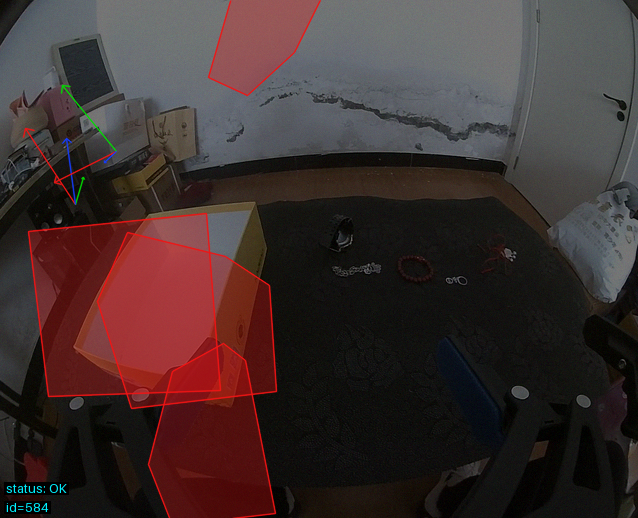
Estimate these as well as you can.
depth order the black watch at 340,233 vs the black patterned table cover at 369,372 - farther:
black watch
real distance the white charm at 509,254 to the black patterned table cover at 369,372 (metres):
0.394
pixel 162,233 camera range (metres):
0.476
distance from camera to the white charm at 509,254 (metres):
0.450
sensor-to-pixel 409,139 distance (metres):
1.552
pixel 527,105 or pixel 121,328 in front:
pixel 121,328
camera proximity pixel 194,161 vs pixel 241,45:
pixel 241,45
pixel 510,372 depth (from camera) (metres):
0.283
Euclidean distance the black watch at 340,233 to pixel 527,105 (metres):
1.816
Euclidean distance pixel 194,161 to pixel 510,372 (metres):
1.969
